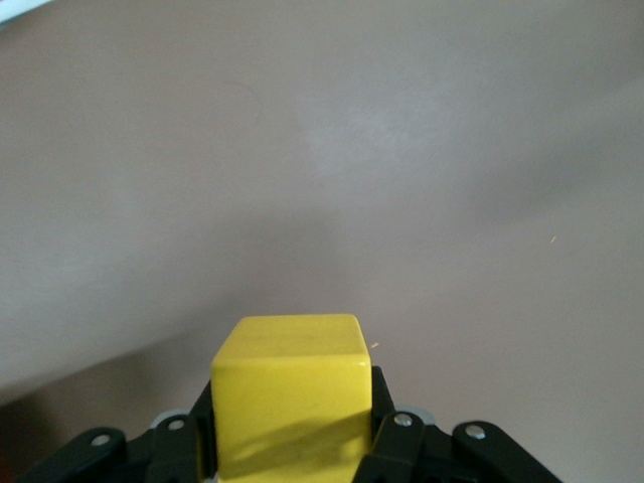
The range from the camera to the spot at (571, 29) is 16.5 inches.
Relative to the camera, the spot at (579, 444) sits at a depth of 19.2 inches.
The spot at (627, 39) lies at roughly 16.6 inches from the camera.
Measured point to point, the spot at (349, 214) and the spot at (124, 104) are 10.7 inches apart.
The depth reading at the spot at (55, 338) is 17.8 inches.
